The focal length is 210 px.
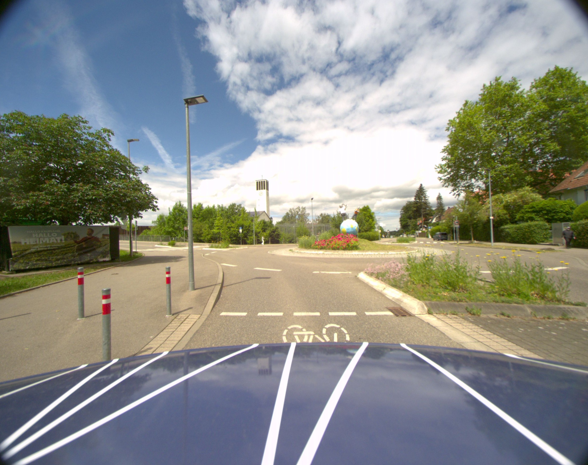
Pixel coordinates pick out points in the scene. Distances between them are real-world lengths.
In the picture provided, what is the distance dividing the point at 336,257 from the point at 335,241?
3.65m

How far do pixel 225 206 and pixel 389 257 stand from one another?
144ft

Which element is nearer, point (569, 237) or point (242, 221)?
point (569, 237)

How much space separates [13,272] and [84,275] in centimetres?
315

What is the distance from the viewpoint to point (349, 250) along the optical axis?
675 inches

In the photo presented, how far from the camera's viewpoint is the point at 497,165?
3011 cm

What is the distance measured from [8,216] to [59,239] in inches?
68.1

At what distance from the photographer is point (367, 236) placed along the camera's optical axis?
4704 centimetres

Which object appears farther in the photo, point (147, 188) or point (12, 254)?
point (147, 188)

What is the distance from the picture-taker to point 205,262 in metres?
12.6

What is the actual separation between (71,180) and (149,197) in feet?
11.7

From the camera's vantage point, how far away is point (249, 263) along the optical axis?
12963 mm

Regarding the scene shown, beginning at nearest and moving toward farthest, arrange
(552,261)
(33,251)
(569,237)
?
(33,251)
(552,261)
(569,237)

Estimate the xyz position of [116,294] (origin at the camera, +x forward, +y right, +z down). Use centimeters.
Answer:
(582, -488, 171)

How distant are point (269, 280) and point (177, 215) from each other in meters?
45.8

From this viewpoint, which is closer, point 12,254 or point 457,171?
point 12,254

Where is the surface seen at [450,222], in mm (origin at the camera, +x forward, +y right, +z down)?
(37754, 27586, -1685)

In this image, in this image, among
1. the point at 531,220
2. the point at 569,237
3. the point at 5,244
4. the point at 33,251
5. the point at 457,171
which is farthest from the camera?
the point at 457,171

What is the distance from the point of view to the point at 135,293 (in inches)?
231

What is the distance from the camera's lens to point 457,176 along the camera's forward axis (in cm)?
3683

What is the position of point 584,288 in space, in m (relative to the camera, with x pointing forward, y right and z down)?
(6.03, 8.26, 1.58)

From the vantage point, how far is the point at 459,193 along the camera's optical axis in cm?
4065

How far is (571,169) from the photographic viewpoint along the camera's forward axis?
27.9 metres
